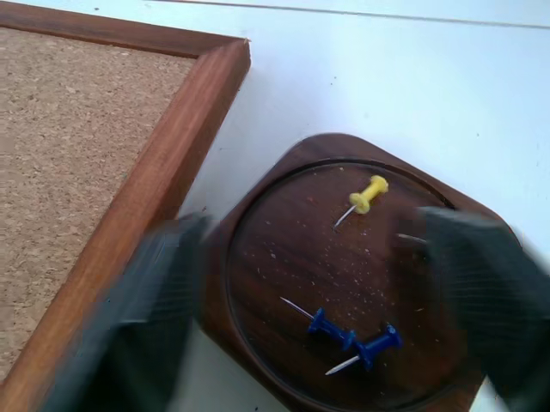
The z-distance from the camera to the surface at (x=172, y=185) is 12.7 centimetres.
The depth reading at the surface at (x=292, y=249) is 11.8 centimetres.
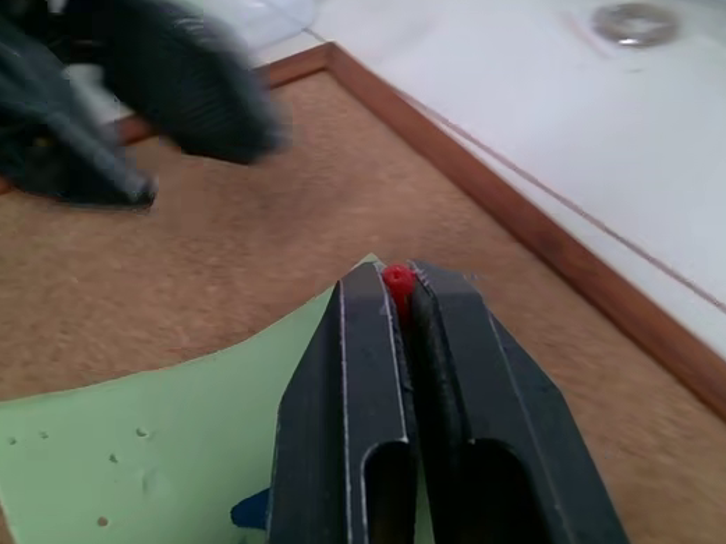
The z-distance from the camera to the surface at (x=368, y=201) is 22.7 centimetres.
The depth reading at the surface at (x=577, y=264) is 20.6 centimetres.
